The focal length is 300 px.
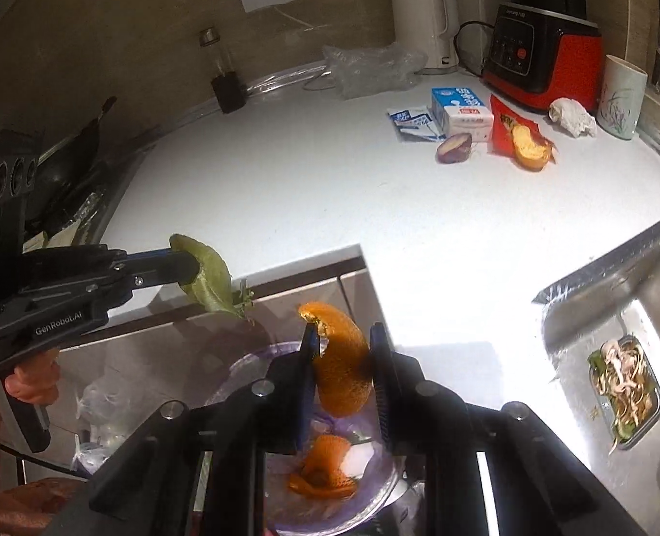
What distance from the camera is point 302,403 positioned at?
0.259 ft

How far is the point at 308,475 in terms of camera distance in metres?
0.468

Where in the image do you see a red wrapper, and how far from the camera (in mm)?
(507,130), 312 mm

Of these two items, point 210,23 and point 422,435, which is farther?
point 210,23

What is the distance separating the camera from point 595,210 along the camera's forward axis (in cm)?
23.0

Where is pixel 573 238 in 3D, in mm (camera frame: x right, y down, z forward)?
(238, -27, 220)

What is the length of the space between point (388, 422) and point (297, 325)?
321mm

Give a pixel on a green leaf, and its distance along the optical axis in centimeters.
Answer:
[209,280], 18.0 centimeters

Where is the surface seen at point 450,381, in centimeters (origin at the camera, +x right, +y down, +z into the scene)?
(8.2, 7.9, 18.4)

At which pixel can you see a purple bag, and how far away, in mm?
(378, 491), 261 mm

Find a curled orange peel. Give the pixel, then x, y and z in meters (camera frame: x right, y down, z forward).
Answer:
(341, 365), at (0.004, 0.036, 0.105)

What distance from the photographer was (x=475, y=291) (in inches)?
8.63

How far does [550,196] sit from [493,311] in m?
0.169

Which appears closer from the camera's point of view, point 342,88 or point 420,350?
point 420,350

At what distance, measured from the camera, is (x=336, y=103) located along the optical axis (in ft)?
1.640

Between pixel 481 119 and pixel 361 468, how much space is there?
0.588 metres

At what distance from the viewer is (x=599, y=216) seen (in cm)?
22.4

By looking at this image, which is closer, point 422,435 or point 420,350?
point 422,435

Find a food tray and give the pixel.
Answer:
(627, 389)

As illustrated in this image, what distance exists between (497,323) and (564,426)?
9.8 cm

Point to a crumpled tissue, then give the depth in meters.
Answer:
[573, 117], 0.295 meters

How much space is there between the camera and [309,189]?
0.343 meters

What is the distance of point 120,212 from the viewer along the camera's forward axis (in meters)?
0.456
